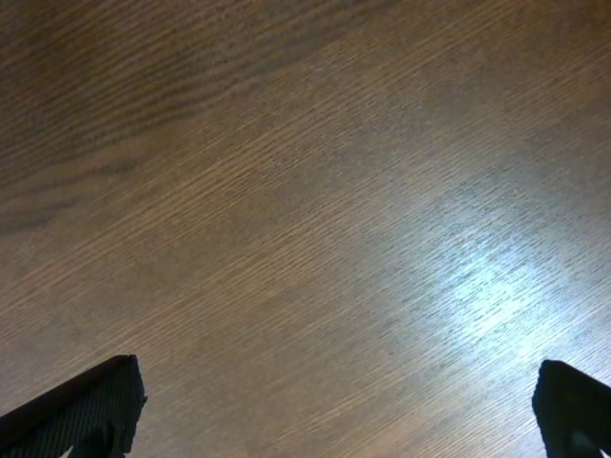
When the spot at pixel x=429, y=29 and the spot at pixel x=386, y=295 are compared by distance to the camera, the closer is the spot at pixel x=429, y=29.
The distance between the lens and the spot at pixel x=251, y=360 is 24.6 cm.
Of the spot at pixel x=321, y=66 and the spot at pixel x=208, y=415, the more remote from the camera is the spot at pixel x=208, y=415.
